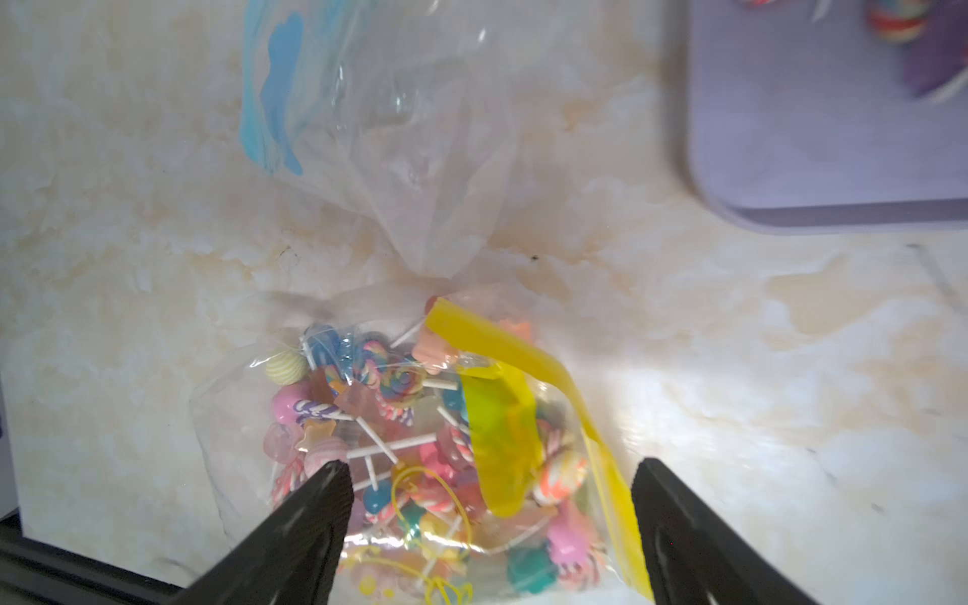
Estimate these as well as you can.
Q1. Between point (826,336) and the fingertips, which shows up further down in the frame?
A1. the fingertips

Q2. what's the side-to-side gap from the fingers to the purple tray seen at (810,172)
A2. 12.4 cm to the right

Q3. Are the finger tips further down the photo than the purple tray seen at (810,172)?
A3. yes

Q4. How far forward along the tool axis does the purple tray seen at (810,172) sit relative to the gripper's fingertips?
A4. 7.3 cm

